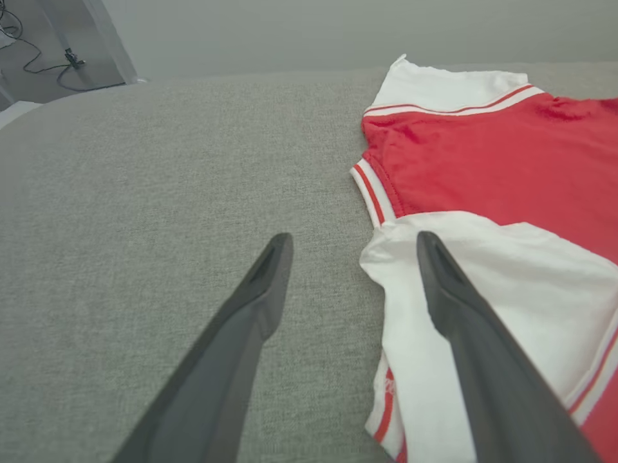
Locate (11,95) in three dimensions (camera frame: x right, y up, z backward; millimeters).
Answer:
(-836, 383, -911)

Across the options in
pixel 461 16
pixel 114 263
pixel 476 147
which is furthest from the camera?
pixel 461 16

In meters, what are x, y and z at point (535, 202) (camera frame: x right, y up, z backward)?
(0.141, 0.018, -0.180)

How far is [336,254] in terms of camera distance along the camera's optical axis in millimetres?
172

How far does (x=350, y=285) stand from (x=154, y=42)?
20.94 inches

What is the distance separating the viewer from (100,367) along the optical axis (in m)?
0.15

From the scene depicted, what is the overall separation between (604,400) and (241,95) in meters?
0.32

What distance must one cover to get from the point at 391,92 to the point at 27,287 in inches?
11.36

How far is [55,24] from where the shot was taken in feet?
3.39

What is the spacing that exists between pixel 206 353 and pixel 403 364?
0.09 meters

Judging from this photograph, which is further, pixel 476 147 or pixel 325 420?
pixel 476 147

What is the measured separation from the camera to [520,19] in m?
0.43

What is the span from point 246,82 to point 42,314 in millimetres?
242

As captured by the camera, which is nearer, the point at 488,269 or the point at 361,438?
the point at 361,438

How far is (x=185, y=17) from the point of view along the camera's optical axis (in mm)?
465

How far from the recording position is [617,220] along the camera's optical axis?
6.58 inches

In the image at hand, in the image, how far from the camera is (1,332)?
0.16 metres

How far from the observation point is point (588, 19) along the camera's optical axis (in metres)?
0.42

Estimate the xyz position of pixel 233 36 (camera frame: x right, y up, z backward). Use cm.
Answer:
(-11.6, 30.0, -48.3)

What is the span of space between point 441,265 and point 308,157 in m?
0.15

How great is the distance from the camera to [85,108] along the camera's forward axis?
29.5 centimetres

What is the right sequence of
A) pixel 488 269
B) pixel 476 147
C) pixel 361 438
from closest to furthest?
pixel 361 438
pixel 488 269
pixel 476 147
